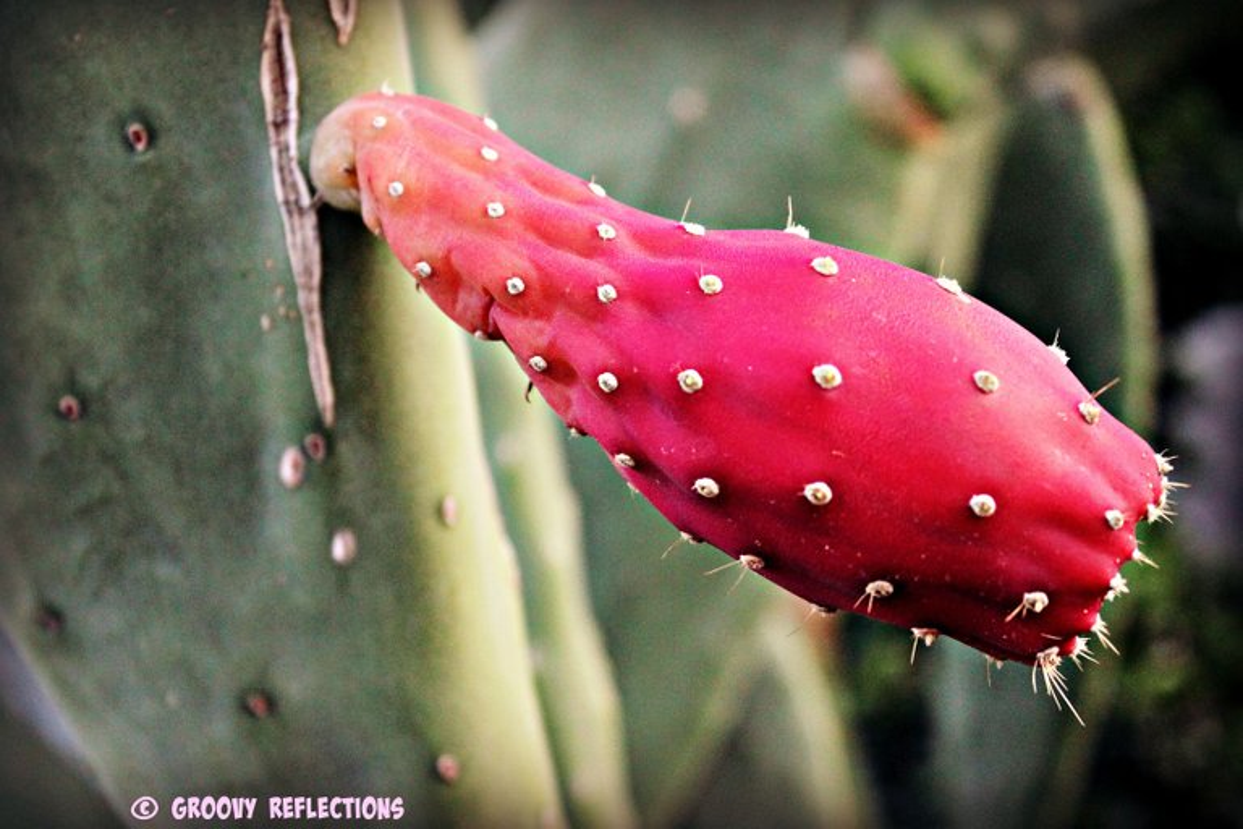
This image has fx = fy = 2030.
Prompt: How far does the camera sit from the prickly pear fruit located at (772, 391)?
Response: 175 millimetres.

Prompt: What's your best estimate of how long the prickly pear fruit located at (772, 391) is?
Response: 80 millimetres.

